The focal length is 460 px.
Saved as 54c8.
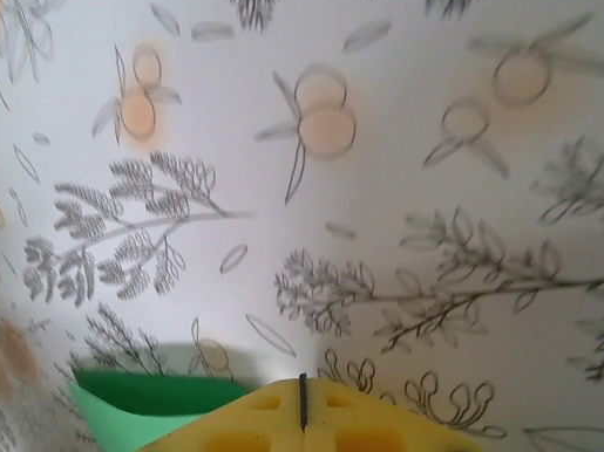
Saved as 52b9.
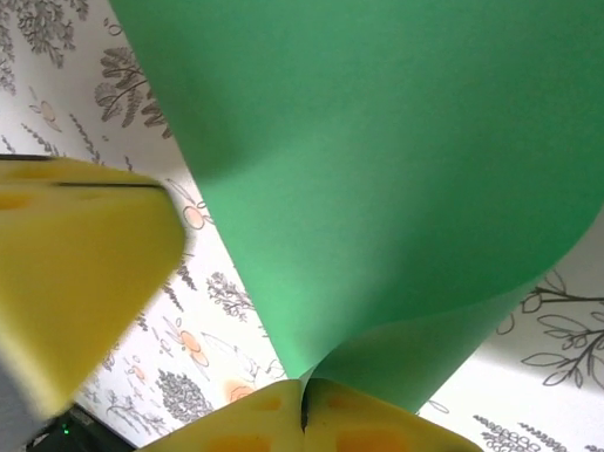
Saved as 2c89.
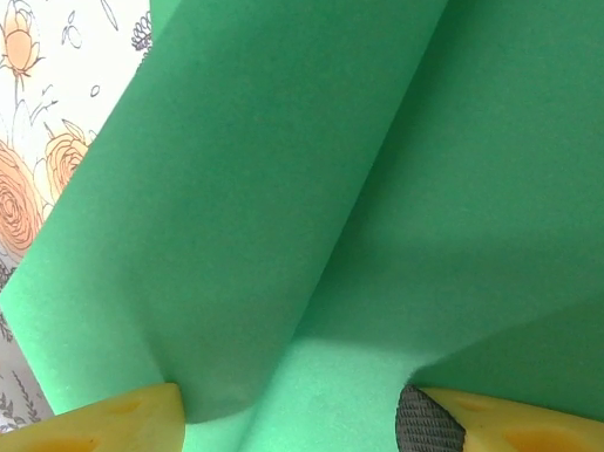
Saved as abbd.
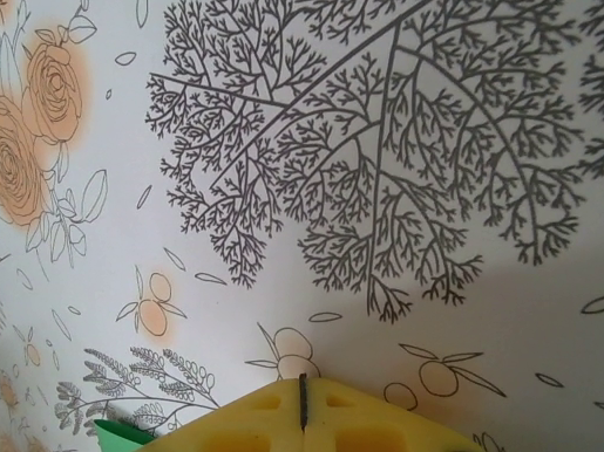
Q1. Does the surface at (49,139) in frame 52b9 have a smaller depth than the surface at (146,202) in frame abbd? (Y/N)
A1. N.

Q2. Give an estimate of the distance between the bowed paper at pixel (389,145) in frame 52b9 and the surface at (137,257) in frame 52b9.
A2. 0.049 m.

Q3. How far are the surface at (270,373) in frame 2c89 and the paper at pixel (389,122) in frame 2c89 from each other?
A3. 0.054 m.

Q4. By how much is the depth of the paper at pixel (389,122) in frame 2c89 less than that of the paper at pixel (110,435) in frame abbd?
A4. 0.071 m.

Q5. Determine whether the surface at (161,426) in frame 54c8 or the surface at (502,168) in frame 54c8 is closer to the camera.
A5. The surface at (502,168) in frame 54c8.

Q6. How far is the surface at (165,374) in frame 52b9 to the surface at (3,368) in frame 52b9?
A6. 0.159 m.

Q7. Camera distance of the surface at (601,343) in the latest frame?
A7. 0.062 m.

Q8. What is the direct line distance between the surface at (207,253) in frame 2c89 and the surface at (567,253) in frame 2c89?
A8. 0.056 m.

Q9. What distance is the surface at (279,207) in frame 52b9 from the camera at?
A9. 0.104 m.

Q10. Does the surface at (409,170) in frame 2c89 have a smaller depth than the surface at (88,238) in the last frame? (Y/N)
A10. Y.

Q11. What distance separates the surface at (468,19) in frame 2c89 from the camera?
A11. 0.064 m.

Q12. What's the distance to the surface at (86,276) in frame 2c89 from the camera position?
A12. 0.079 m.

